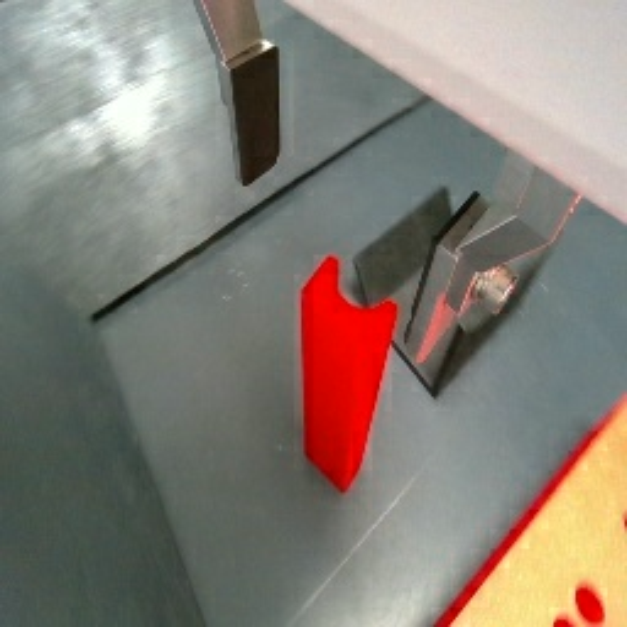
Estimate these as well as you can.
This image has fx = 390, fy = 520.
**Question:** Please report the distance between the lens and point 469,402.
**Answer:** The depth is 31.1 cm.

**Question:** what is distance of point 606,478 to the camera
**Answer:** 23.3 cm from the camera.

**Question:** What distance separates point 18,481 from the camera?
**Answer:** Maybe 21.4 cm.

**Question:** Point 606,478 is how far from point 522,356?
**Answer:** Best guess: 10.8 cm.

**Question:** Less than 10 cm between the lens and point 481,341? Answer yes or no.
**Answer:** No.

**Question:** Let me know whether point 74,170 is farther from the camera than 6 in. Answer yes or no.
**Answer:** Yes.

